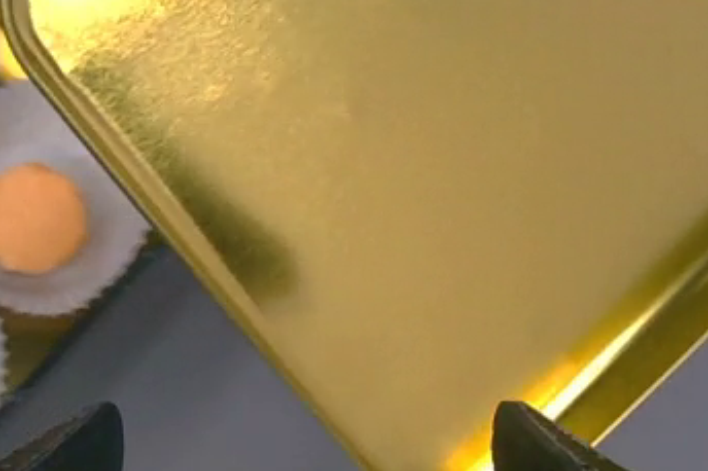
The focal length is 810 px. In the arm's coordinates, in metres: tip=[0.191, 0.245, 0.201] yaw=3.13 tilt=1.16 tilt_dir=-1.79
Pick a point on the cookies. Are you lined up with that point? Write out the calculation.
Cookies: at (27, 216)
Going straight down, the gripper lands at: (101, 462)
Offset right in the image ≈ -0.037 m
Offset up in the image ≈ 0.088 m
Image right, in the arm's axes = (cos(yaw), sin(yaw)) = (cos(3.13), sin(3.13)) = (-1.000, 0.012)
Image up, in the arm's axes = (-sin(yaw), cos(yaw)) = (-0.012, -1.000)
Move = offset right * image right + offset up * image up = -0.037 * (-1.000, 0.012) + 0.088 * (-0.012, -1.000) = (0.036, -0.088) m
Goal = tip + move = (0.191, 0.245) + (0.036, -0.088) = (0.227, 0.157) m
Distance to move = sqrt(0.036^2 + (-0.088)^2) = 0.095 m
Lined up (within 0.02 m)? 0.095 >= 0.02, so no
